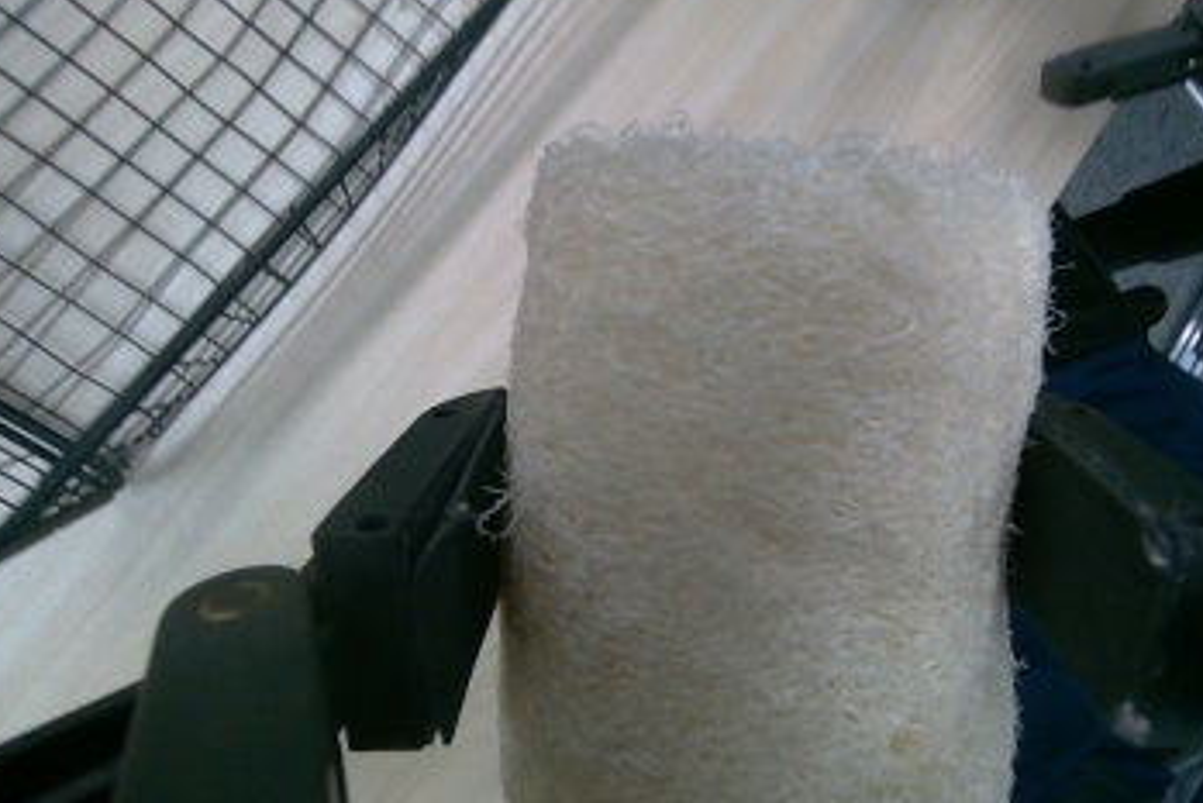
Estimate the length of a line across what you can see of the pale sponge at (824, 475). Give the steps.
Real size ≈ 5.5 cm
Edge pixels: (510, 459), (1013, 486)
Size in pixels = sqrt((1013 - 510)^2 + (486 - 459)^2) = 504 px
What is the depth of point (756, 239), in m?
0.069
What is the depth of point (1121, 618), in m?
0.071
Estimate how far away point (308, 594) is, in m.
0.064
